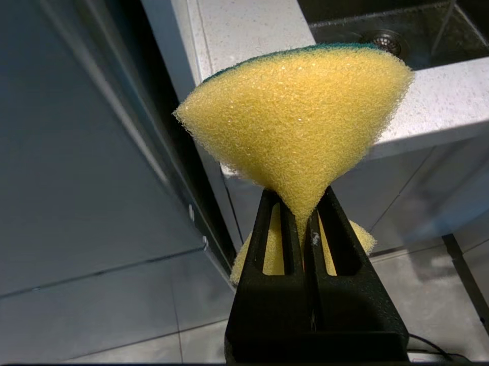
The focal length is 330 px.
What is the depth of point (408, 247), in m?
1.125
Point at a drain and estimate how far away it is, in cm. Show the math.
Location: (384, 38)
Edges: (365, 32), (407, 49)
Apparent size = √((407 − 365)² + (49 − 32)²) = 45 px
Actual size ≈ 10.9 cm
Distance = focal length × actual size ÷ apparent size = 330 × 10.9 ÷ 45 = 79.9 cm
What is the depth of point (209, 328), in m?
1.048
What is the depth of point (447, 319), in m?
1.027
